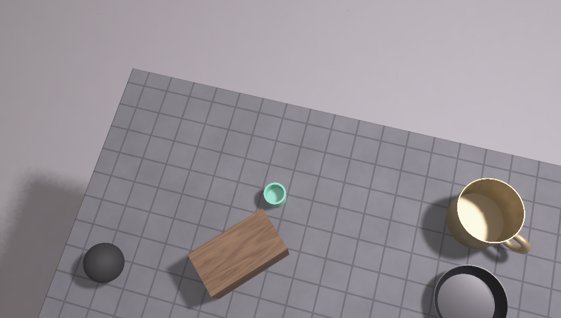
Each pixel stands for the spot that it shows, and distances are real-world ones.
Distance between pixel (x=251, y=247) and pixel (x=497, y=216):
34.0 cm
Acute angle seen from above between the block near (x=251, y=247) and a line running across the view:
32 degrees
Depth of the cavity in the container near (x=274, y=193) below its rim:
2.0 cm
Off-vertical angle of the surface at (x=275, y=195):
90 degrees
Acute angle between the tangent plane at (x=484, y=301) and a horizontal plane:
0 degrees
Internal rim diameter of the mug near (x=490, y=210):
8.0 cm
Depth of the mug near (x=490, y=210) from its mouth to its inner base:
6.8 cm
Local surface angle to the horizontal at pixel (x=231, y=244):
0 degrees
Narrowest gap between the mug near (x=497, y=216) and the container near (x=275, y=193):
22.1 cm
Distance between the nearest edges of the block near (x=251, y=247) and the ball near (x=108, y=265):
9.4 cm
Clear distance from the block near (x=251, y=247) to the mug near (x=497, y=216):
21.8 cm
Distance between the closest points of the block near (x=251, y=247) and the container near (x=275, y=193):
1.6 cm
